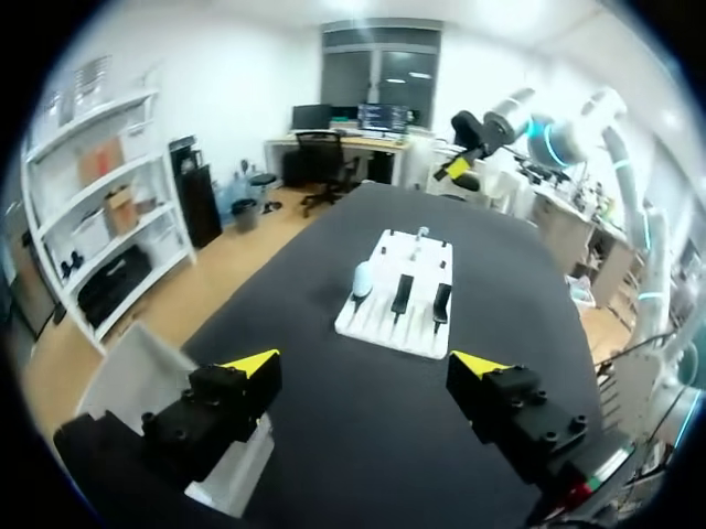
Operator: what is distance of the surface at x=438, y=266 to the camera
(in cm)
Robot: Roughly 43.3cm from the viewpoint.
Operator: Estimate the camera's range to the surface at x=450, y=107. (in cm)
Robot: Estimated at 205.6cm.
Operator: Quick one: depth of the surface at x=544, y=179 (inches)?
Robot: 53.0in or so.
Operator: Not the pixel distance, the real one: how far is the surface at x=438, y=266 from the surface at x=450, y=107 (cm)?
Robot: About 261.2cm apart.
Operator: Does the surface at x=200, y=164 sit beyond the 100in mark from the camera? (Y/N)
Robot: N
